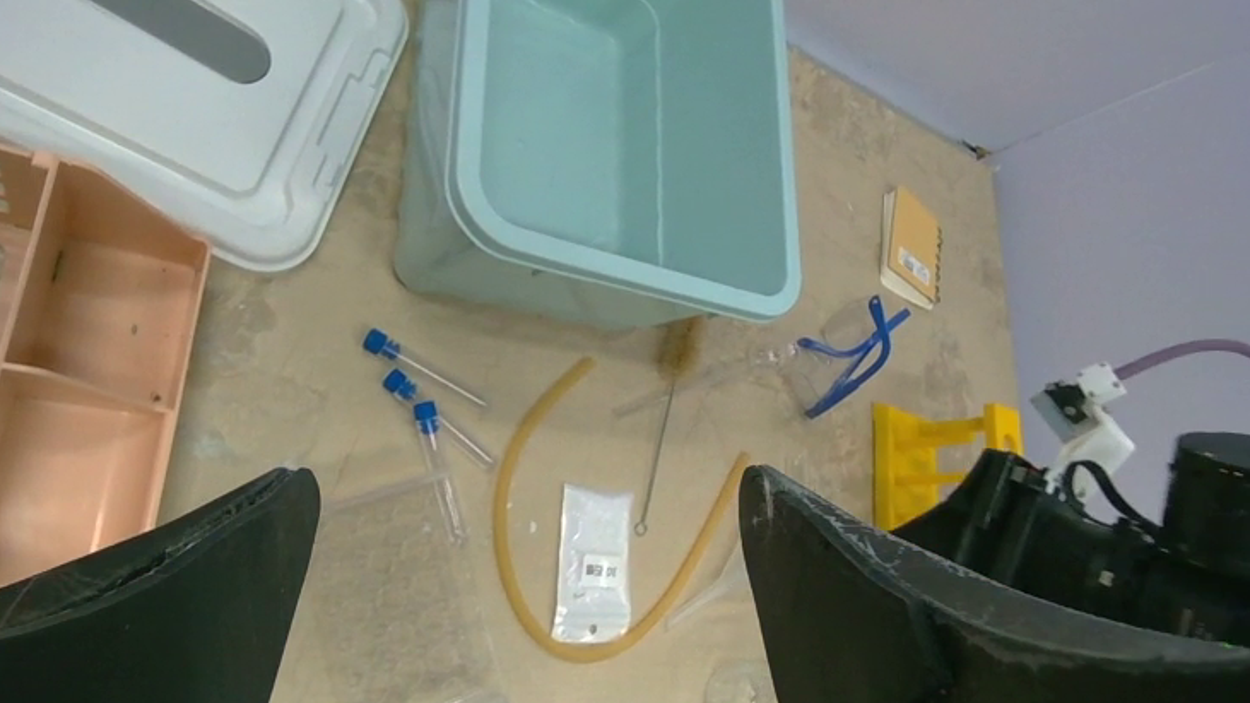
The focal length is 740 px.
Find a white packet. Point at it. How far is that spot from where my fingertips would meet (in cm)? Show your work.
Where the fingertips would meet: at (524, 484), depth ≈ 14.8 cm
White packet: at (595, 608), depth ≈ 46.7 cm
Forward = object depth − fingertip depth = 46.7 − 14.8 = 31.9 cm
Right of the fingertips ≈ 2.8 cm
Down from the fingertips ≈ 13.3 cm
Straight-line distance = √(forward² + right² + down²) = √(31.9² + 2.8² + 13.3²) = 34.7 cm
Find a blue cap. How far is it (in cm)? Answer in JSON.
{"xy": [399, 385], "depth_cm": 41.8}
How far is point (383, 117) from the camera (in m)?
0.455
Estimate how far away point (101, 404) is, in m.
0.313
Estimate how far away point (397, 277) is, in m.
0.439
